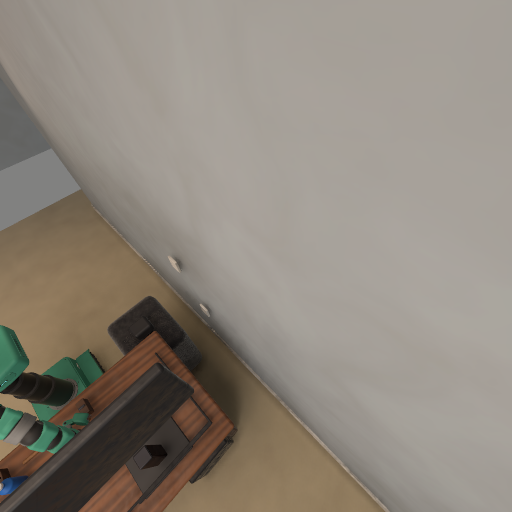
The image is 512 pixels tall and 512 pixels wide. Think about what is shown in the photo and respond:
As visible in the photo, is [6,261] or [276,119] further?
[6,261]

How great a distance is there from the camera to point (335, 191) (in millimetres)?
361

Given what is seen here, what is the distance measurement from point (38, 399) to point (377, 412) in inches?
75.83

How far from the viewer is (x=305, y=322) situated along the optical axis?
72.3 centimetres

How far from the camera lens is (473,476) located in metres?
0.583

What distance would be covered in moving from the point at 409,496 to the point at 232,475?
3.772 ft

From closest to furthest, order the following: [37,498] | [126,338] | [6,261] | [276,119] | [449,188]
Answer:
[449,188] < [276,119] < [37,498] < [126,338] < [6,261]

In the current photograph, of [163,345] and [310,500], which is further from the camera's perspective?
[310,500]

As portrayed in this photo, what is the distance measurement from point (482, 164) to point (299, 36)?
212 mm

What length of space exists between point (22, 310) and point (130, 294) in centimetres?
99.2

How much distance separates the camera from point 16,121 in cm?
354.0

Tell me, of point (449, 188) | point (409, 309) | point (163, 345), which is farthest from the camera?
point (163, 345)

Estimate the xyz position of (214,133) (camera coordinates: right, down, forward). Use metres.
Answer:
(-0.075, -0.222, 0.479)

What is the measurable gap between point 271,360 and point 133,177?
1064mm

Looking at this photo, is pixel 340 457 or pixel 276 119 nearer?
pixel 276 119

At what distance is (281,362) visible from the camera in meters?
1.222

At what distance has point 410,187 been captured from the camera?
11.17 inches

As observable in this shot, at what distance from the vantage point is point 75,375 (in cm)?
192.1

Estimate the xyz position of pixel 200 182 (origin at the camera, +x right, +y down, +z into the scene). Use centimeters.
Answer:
(-13.6, -18.0, 64.9)

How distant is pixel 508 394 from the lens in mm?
365

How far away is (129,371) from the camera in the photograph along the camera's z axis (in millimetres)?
1454

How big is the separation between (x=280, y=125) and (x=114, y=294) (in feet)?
8.736

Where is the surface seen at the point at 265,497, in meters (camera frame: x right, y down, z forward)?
(0.061, 1.548, 1.698)
